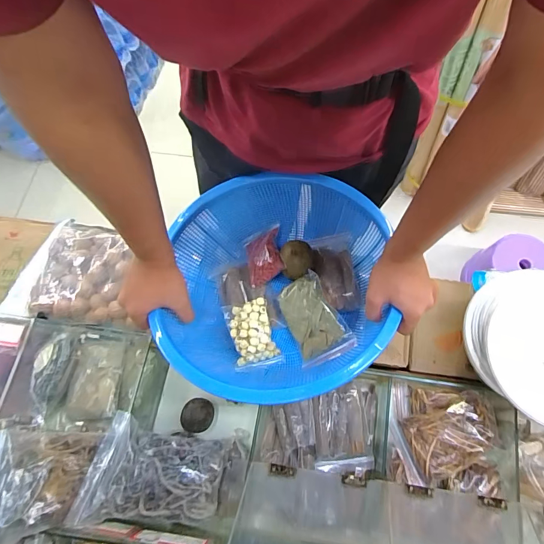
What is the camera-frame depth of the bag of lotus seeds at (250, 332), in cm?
56.9
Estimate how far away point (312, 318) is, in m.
0.55
